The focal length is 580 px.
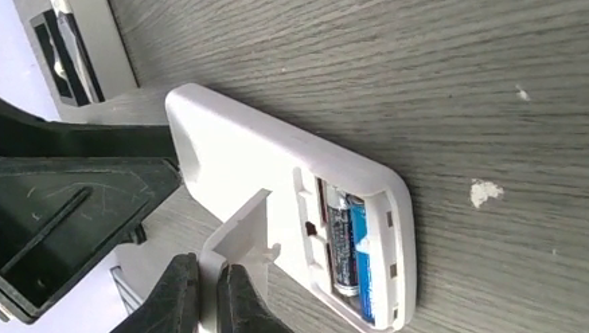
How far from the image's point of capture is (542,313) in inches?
5.38

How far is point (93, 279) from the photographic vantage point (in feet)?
2.499

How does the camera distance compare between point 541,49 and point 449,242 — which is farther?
point 449,242

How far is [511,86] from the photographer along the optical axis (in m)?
0.122

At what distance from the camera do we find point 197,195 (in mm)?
251

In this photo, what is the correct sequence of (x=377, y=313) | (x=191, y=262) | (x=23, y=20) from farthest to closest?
(x=23, y=20) → (x=377, y=313) → (x=191, y=262)

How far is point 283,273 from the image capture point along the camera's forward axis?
0.255 metres

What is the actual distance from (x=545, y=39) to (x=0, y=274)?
200mm

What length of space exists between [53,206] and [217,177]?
0.213 feet

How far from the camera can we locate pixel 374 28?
5.86 inches

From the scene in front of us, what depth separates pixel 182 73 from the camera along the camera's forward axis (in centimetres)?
26.8

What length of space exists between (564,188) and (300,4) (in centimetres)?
8.8

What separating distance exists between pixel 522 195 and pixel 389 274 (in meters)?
0.044

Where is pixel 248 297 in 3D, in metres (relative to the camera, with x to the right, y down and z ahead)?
(-0.009, 0.026, 0.113)

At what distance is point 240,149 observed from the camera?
0.201 metres

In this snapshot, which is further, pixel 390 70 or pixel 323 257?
pixel 323 257

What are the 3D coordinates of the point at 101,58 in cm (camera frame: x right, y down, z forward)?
(-10.8, -6.0, 31.8)

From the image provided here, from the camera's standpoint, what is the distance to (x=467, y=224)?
14.7cm

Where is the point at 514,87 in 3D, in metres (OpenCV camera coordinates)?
(0.043, -0.015, 0.121)

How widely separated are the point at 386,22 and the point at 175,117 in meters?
0.122

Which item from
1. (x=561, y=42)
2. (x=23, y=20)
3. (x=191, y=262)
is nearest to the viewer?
(x=561, y=42)

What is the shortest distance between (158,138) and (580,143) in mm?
196

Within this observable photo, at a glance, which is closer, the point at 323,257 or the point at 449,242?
the point at 449,242
